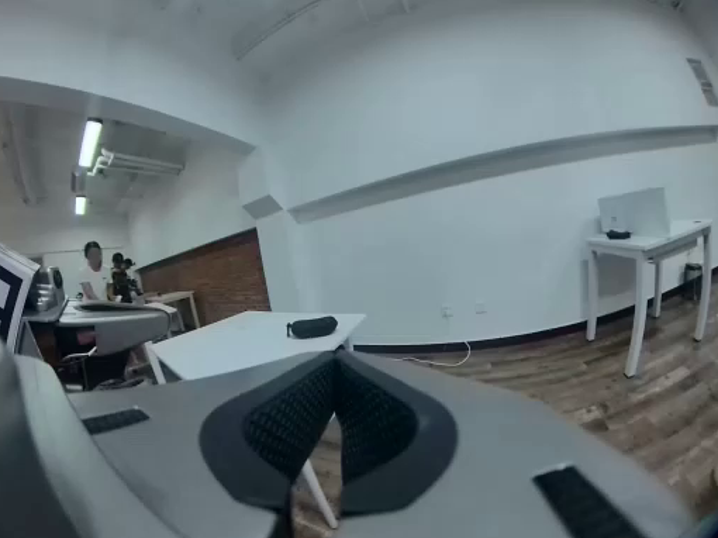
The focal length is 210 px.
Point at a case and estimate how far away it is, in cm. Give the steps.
Location: (313, 330)
Edges: (287, 331), (337, 324)
Size in pixels = √((337 - 287)² + (331 - 324)²) = 50 px
Real size ≈ 17.1 cm
Depth = focal length × real size / size in pixels = 210 × 17.1 / 50 = 71.8 cm
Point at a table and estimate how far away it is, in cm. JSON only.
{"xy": [228, 341], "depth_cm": 69.4}
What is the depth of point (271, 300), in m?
1.866
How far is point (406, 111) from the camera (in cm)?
137.5
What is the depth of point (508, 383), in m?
0.916
